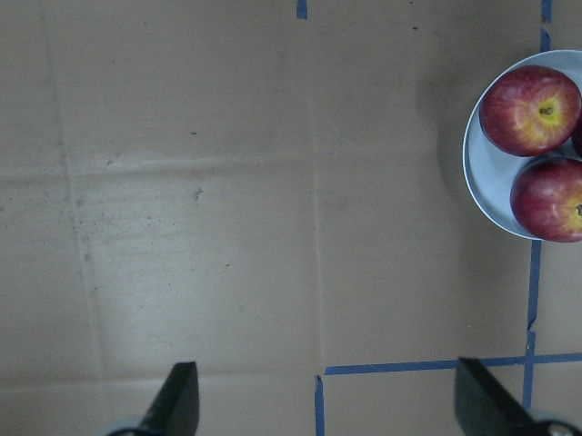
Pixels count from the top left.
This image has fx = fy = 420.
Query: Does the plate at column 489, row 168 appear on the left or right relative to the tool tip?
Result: Right
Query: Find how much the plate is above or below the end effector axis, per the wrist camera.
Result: 8.4 centimetres up
